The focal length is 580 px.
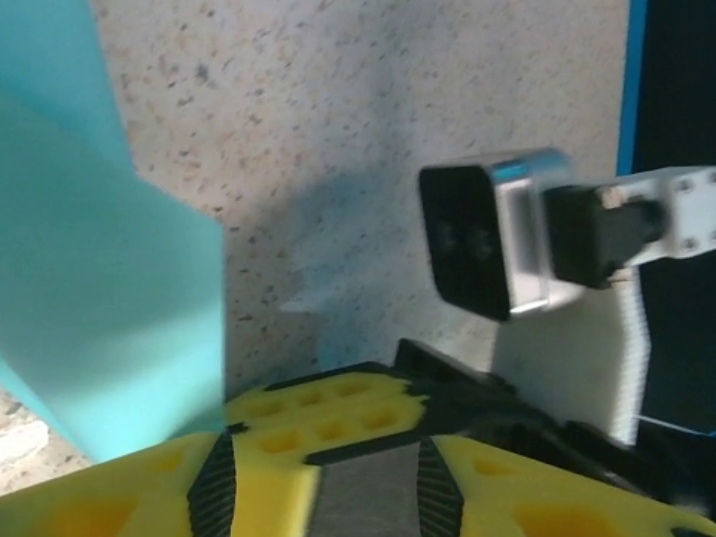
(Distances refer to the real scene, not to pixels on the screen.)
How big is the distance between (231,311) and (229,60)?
68 mm

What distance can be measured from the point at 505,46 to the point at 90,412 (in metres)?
0.24

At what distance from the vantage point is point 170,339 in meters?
0.13

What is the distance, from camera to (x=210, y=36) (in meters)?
0.14

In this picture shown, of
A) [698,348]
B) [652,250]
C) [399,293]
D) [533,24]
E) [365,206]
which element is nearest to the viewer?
[652,250]

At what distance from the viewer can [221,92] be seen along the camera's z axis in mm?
146

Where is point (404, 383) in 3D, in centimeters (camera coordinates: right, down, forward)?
(1.2, 3.1, 15.8)

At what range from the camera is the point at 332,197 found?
0.622 feet

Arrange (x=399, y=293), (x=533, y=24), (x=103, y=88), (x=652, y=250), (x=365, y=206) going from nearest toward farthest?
(x=103, y=88) < (x=652, y=250) < (x=365, y=206) < (x=399, y=293) < (x=533, y=24)

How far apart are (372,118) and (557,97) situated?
0.598 feet

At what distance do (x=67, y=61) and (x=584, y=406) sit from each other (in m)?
0.14

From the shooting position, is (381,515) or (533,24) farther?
(533,24)

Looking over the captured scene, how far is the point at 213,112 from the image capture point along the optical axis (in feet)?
0.47

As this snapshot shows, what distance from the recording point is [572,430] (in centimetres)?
14.8

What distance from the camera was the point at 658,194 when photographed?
13.9 cm

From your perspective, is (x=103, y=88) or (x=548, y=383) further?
(x=548, y=383)

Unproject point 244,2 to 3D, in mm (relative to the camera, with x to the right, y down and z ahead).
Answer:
(-29, -69, 146)

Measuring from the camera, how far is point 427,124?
0.751 feet

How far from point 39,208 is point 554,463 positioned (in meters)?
0.13

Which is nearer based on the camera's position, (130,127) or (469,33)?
(130,127)

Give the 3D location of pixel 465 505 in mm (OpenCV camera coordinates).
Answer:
(12, 27, 69)

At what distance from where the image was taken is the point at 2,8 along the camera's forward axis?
0.333 ft

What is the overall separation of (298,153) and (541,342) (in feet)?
0.29
